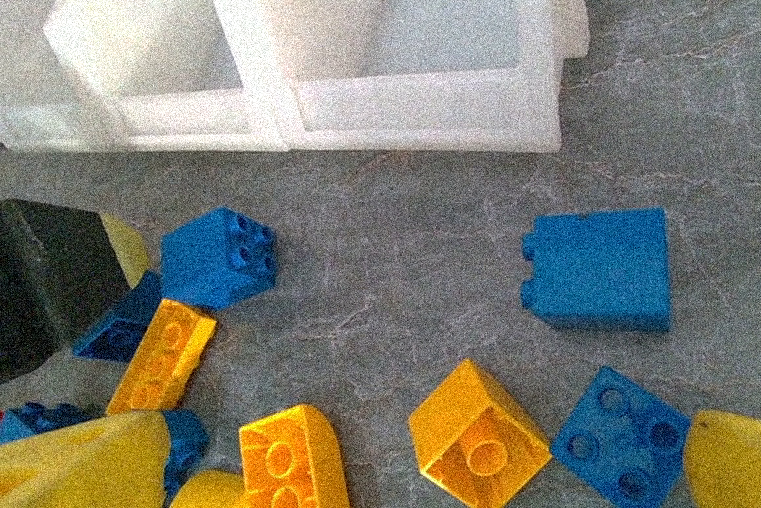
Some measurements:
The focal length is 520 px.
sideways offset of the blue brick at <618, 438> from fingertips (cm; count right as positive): +5.4
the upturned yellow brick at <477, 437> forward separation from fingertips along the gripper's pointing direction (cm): 4.9
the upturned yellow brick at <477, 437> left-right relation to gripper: right
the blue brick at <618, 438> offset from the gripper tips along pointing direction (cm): 3.7
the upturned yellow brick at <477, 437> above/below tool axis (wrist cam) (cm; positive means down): +5.2
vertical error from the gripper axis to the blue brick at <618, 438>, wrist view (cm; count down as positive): +4.1
